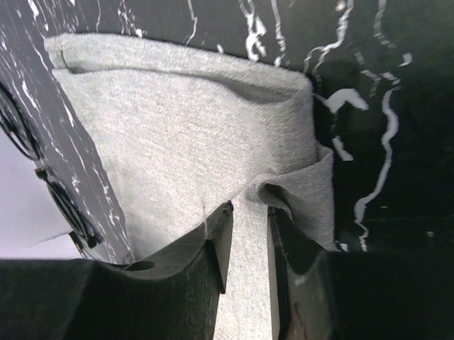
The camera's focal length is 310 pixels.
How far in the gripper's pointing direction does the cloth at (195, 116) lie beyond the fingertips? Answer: 5.0 cm
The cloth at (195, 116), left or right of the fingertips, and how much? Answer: 2.9 cm left
